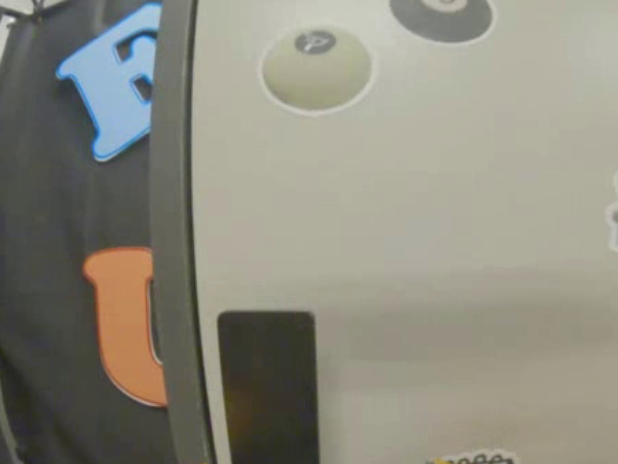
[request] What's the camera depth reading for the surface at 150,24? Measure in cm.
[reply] 81.2 cm
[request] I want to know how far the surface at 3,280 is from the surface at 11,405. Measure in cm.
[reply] 30.5 cm
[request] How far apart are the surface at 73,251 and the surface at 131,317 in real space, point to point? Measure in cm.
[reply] 18.8 cm
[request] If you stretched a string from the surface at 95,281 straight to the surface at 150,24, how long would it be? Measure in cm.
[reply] 61.1 cm
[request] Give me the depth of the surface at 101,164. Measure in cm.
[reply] 78.3 cm
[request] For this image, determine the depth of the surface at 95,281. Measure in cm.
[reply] 74.1 cm
